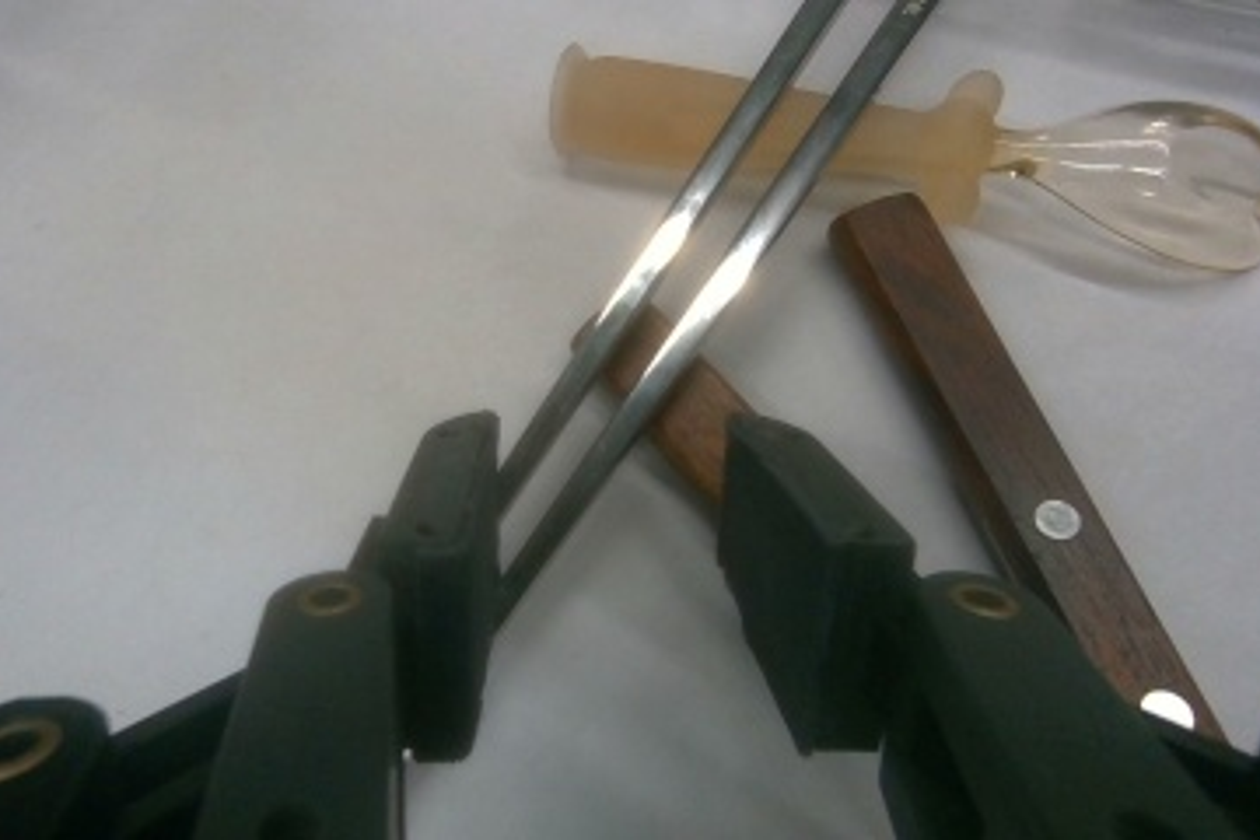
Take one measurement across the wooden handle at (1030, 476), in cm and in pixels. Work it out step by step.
Real span: about 1.5 cm
Endpoints: (975, 508), (1066, 456)
Span in pixels = sqrt((1066 - 975)^2 + (508 - 456)^2) = 105 px
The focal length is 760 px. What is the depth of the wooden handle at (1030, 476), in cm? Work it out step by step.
Distance = focal length * real span / span in pixels = 760 * 1.5 / 105 = 10.9 cm
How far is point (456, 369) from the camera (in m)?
0.145
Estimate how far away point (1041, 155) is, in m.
0.125
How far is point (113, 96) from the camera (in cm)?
19.3
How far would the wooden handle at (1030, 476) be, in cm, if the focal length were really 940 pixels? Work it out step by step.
Distance = focal length * real span / span in pixels = 940 * 1.5 / 105 = 13.4 cm
